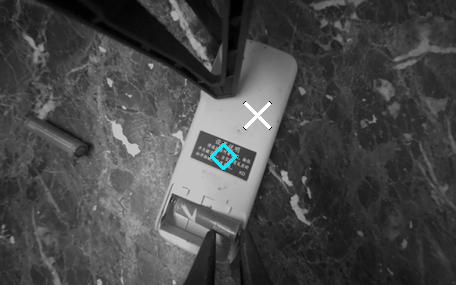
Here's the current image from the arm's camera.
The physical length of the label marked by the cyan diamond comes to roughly 37 mm.
